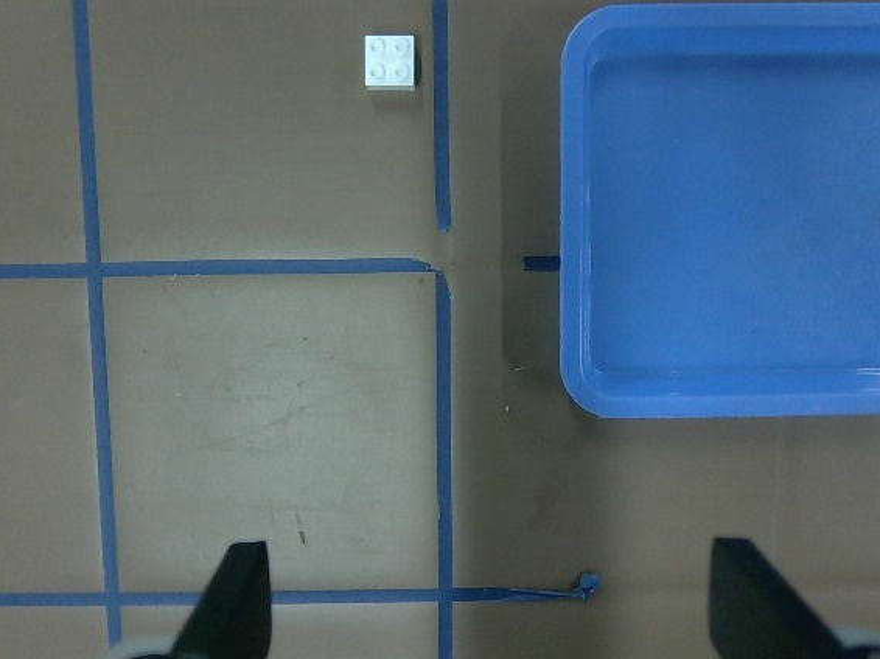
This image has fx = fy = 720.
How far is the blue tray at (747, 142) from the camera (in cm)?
46.1
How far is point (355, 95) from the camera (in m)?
0.49
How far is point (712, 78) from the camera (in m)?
0.48
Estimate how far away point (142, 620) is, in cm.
52.2
